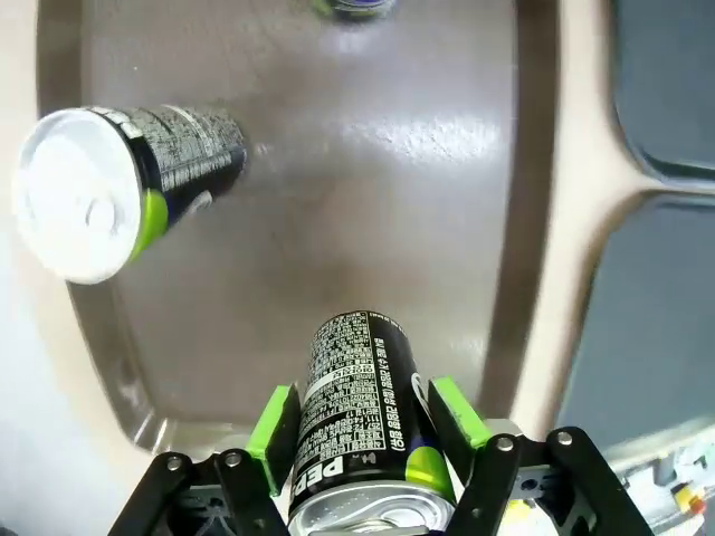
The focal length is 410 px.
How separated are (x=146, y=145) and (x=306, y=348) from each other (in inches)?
7.06

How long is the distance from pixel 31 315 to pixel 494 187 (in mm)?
346

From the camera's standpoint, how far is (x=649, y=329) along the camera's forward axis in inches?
10.40

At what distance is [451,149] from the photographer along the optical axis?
0.686ft

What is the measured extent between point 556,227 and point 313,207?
14.9 cm

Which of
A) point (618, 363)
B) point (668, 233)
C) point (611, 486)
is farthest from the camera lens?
point (618, 363)

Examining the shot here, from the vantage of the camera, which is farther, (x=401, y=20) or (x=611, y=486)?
(x=401, y=20)

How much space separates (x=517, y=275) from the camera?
23.2cm

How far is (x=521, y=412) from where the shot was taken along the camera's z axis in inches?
11.35

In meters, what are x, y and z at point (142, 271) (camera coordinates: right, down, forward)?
(-0.136, -0.001, 0.232)

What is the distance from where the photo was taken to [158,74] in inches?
7.30

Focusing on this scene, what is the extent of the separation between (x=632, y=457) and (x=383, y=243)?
35.7 centimetres

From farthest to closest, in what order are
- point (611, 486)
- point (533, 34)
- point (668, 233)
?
1. point (668, 233)
2. point (533, 34)
3. point (611, 486)

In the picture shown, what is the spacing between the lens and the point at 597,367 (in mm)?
274

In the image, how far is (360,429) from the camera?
116 mm

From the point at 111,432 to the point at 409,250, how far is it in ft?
0.979

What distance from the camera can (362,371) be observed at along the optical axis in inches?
5.66

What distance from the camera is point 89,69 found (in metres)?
0.180

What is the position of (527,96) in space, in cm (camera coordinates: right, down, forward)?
(9.3, -9.7, 19.4)

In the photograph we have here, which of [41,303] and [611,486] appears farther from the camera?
[41,303]

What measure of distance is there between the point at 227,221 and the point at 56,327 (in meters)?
0.176

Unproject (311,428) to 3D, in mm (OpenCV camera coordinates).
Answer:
(-15, 51, 126)

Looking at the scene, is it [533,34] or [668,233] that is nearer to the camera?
[533,34]
